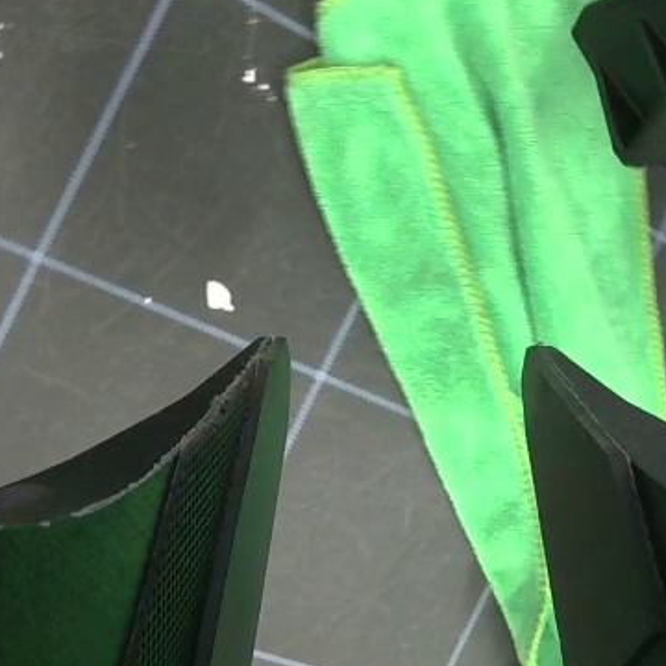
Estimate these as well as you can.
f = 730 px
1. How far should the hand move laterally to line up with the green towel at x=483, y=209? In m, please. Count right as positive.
0.028
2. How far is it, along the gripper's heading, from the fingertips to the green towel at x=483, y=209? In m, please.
0.115
